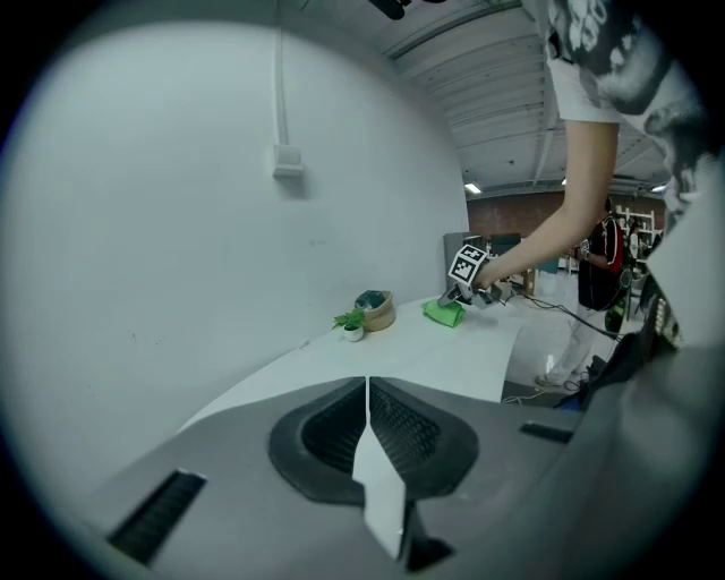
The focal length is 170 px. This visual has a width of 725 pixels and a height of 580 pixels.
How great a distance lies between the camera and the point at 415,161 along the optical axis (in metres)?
0.936

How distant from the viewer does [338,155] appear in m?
0.568

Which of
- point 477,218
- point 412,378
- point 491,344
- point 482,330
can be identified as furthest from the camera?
point 477,218

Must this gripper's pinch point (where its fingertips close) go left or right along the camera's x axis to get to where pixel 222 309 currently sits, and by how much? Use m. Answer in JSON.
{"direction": "left", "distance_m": 0.382}

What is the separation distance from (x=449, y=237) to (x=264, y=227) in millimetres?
1249

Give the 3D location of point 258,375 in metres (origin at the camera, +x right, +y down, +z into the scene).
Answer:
(-0.295, 0.241, 0.405)

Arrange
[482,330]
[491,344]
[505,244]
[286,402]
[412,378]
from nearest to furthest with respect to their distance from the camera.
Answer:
[286,402] < [412,378] < [491,344] < [482,330] < [505,244]

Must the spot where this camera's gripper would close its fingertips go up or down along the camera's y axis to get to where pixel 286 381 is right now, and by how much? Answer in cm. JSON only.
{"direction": "down", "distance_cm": 17.7}

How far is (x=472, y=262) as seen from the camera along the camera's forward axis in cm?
38.8

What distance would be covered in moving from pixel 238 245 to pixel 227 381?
0.384 m

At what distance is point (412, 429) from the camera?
6.0cm

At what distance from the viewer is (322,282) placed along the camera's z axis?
1.888 feet

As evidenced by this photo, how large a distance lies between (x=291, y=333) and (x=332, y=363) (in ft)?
0.570

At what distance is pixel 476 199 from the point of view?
4661 mm

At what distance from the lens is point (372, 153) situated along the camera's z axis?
68.5 cm

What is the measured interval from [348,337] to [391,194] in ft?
2.337

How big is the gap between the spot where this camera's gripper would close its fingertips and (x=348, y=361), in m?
0.353

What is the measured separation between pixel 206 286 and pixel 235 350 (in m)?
0.191

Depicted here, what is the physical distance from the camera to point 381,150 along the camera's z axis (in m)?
0.723

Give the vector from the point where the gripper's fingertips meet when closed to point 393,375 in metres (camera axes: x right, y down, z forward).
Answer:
(0.057, 0.140, 0.248)

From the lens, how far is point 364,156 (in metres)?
0.655

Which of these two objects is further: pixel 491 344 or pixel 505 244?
pixel 505 244

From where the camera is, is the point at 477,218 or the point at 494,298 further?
the point at 477,218

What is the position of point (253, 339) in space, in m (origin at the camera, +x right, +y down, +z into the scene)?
(-0.319, 0.143, 0.430)

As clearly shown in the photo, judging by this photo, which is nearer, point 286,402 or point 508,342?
point 286,402

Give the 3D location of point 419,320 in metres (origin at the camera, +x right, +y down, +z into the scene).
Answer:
(0.197, 0.109, 0.591)

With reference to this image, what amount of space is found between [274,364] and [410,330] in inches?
17.12
